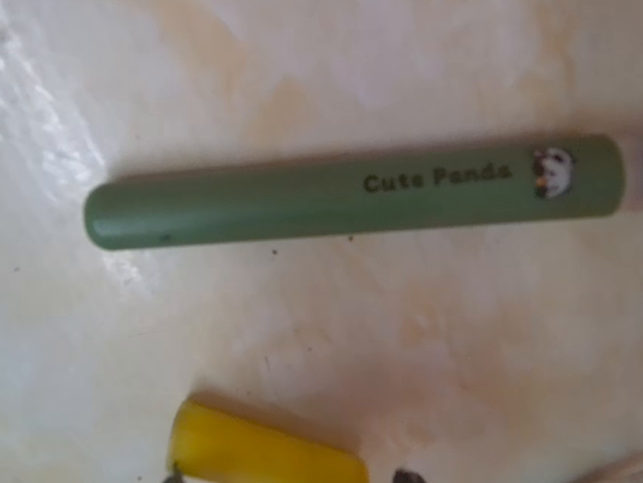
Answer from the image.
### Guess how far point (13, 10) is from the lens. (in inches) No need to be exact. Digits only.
3

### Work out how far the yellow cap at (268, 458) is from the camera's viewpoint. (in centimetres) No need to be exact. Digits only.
10

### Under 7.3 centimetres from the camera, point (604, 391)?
no

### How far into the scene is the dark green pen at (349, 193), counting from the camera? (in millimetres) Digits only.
74

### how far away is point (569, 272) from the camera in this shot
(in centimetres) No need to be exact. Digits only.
9

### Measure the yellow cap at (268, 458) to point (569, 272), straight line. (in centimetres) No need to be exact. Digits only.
7

